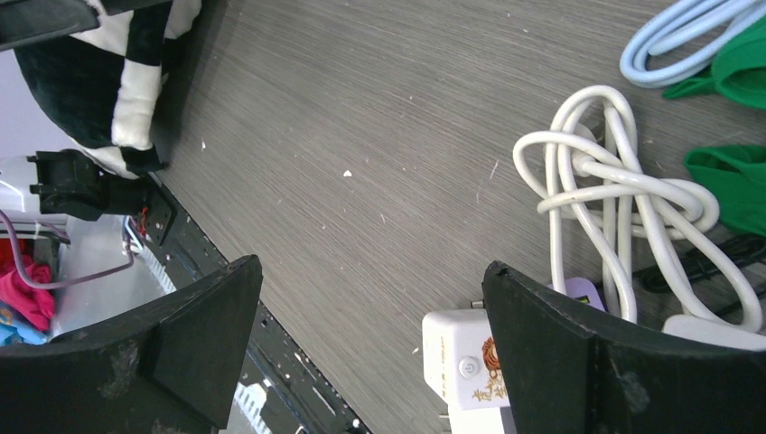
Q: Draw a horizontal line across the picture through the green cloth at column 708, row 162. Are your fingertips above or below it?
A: below
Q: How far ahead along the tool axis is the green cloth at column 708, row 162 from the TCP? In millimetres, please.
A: 90 mm
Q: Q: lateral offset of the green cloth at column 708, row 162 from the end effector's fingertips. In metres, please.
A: right 0.198 m
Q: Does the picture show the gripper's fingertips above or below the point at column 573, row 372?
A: above
